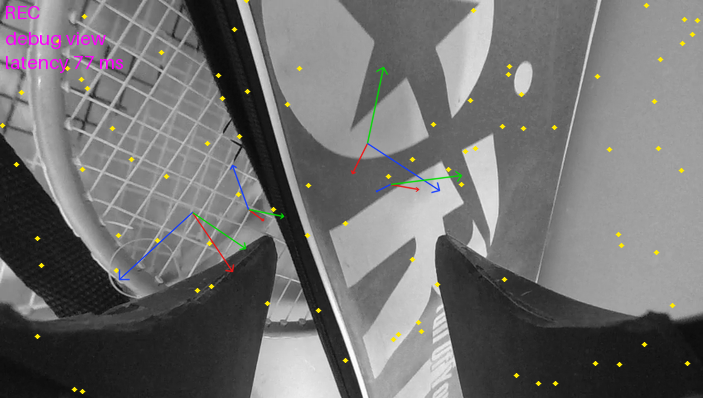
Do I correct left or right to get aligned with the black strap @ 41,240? Left for the black strap @ 41,240.
